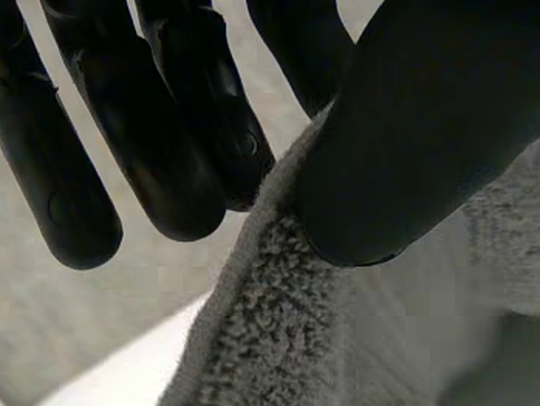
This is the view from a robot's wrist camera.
### So how far away from us is point <516, 389> in this picture? Report lengths in m.
0.342 m

### So how far away from us is point <198, 253> in this picture? Report lengths in m.
0.748 m

### So how far away from us is point <274, 99> in this picture? Report lengths in m.
0.736 m

### So how far away from us is point <84, 329> in this picture? Report lengths in m.
0.733 m

